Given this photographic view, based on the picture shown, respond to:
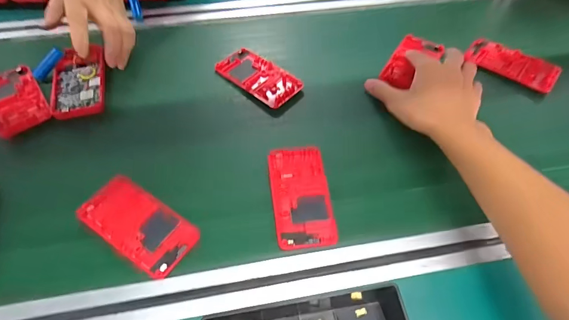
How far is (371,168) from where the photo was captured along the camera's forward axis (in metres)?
0.467

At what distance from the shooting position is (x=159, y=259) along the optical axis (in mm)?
365

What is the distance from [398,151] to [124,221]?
32.9cm

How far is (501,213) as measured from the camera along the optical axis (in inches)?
13.02

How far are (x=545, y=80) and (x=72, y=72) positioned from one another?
647 millimetres

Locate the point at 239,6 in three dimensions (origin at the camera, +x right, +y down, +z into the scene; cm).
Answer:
(-8.2, -27.9, 66.7)

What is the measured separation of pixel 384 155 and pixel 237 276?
0.234 m

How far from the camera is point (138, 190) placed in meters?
0.399

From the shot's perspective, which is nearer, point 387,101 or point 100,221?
point 100,221

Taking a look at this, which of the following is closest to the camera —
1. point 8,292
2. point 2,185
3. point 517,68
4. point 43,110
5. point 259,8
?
point 8,292

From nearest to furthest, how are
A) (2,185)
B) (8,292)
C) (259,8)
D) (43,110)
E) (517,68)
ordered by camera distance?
(8,292) → (2,185) → (43,110) → (517,68) → (259,8)

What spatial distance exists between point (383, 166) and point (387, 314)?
18.9cm

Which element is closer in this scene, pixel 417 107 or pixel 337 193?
pixel 417 107

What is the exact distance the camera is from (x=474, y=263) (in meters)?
0.371

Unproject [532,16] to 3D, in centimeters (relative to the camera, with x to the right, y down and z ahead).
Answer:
(52.0, -30.1, 76.7)

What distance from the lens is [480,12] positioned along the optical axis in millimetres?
682

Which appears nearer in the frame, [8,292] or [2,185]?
[8,292]

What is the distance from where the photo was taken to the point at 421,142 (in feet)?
1.473

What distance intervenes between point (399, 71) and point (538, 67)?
19.7 cm

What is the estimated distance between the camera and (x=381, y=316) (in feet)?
1.066

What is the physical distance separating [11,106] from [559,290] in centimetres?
61.3

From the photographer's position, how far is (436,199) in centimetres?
43.7

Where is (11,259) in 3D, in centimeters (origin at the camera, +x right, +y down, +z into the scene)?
(-28.2, 10.3, 37.8)
